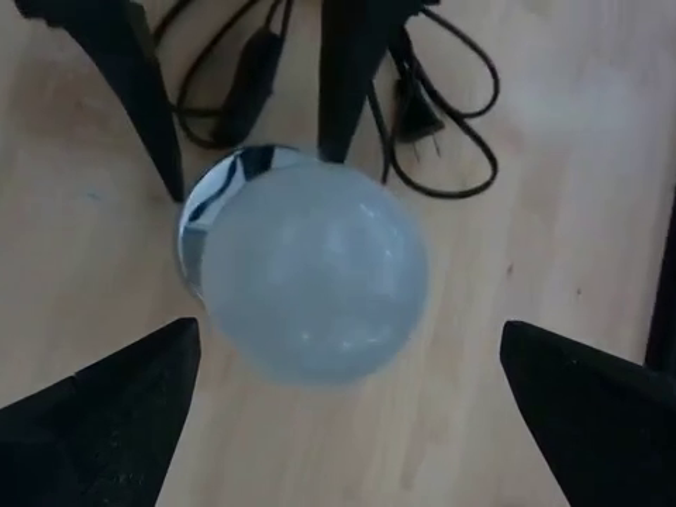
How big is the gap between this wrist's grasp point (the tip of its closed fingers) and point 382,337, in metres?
0.009

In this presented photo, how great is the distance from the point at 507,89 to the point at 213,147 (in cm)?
20.8

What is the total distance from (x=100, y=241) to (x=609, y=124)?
14.52 inches

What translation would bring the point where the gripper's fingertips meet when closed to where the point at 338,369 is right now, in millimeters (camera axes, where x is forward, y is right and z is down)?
(4, -2, 10)

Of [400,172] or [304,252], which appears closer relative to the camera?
[304,252]

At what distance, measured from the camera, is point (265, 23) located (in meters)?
0.245

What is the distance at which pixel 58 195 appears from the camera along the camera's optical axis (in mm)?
203

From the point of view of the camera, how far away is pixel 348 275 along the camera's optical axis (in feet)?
0.351

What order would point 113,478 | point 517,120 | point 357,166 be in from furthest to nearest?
point 517,120, point 357,166, point 113,478

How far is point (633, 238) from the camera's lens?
0.381m

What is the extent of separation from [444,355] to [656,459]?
0.237 m

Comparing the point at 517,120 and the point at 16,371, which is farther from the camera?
the point at 517,120

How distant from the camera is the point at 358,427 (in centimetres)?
27.4

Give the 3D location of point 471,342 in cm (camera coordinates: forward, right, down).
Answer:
(31.0, 8.7, 5.9)

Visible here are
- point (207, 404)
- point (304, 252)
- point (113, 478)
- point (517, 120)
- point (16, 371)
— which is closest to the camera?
point (113, 478)

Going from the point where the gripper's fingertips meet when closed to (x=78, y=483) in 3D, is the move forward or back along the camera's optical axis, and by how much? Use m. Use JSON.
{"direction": "back", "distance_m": 0.051}

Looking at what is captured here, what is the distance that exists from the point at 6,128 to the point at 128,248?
0.244 ft

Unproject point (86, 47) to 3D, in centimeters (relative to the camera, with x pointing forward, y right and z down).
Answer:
(12.8, -7.4, -6.0)

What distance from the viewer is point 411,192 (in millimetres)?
288

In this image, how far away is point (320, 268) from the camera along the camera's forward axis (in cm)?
10.6

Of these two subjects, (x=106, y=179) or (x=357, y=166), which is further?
(x=357, y=166)

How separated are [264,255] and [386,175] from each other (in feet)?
0.608

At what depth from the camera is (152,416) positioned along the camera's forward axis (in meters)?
0.080

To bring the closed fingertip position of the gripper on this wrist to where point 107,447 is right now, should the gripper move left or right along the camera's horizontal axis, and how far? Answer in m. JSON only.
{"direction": "left", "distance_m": 0.037}

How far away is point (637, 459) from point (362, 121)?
0.759ft

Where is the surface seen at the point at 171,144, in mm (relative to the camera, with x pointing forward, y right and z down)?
(156, -58, -38)

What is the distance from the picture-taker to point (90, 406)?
0.063 m
